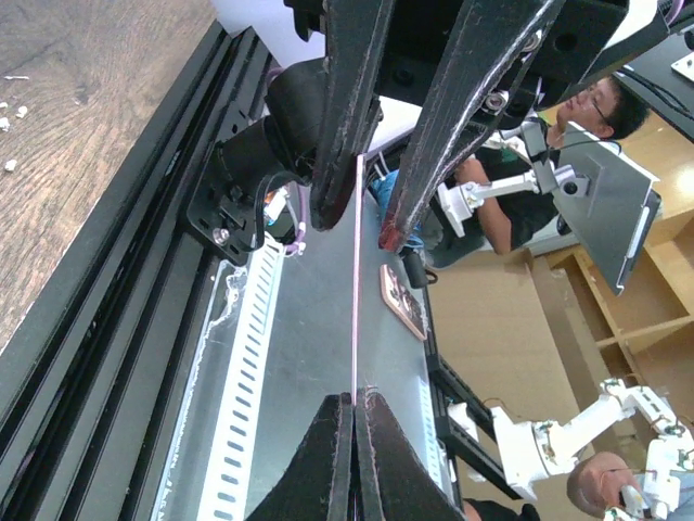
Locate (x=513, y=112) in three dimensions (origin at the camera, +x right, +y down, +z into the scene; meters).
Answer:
(0.057, -0.053, 0.148)

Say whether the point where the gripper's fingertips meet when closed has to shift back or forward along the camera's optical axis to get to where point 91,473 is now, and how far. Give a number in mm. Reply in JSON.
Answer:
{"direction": "forward", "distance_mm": 115}

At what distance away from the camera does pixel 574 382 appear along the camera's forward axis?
2.892 meters

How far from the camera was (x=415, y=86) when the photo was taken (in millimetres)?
150

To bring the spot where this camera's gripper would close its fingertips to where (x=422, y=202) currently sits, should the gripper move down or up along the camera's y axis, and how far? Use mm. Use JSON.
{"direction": "up", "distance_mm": 48}

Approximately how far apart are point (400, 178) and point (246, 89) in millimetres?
487

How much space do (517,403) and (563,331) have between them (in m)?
0.779

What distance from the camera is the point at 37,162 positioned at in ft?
0.821

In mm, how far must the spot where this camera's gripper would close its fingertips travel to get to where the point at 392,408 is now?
474

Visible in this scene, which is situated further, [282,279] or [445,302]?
[445,302]

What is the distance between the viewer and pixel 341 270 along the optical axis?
1.831 feet

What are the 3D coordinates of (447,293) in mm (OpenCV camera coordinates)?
(739, 225, 3276)

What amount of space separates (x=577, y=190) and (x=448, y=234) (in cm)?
70.7

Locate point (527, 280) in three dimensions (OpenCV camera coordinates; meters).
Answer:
(1.328, 0.123, 3.194)

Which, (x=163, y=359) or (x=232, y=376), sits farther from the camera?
(x=232, y=376)

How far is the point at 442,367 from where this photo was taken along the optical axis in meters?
0.719

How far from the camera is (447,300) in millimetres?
3243

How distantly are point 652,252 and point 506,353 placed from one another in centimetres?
162.8

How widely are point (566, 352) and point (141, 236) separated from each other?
327.1 centimetres

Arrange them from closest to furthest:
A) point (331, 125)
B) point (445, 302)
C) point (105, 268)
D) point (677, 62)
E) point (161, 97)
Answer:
point (331, 125) < point (105, 268) < point (161, 97) < point (677, 62) < point (445, 302)

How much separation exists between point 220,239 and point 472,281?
3.128 m

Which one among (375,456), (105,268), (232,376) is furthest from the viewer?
(232,376)

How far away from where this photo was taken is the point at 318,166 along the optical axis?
9.5 centimetres

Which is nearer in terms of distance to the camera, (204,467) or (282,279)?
(204,467)

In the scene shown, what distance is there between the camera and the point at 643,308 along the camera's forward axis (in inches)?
125.89

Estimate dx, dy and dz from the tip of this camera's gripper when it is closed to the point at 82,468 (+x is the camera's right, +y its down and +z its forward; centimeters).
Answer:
(-13.6, 6.8, 11.6)

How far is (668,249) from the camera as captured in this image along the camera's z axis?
11.039 feet
